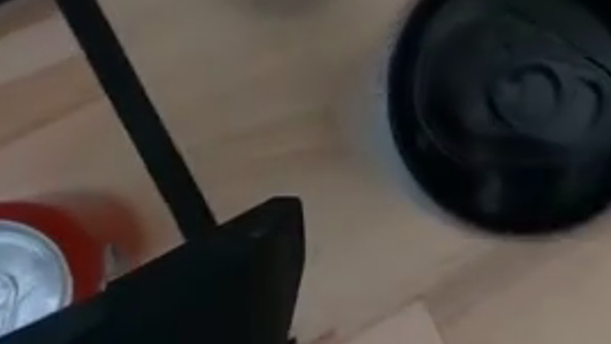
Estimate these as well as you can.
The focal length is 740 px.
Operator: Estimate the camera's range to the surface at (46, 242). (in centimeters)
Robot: Roughly 30.6cm
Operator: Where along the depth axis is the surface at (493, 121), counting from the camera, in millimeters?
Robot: Roughly 130mm
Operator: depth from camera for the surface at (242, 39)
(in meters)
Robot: Roughly 0.281m
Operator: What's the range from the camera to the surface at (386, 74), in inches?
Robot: Roughly 5.2in
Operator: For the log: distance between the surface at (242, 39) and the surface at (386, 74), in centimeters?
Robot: Roughly 15.7cm
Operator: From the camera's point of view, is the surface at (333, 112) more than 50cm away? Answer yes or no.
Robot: No
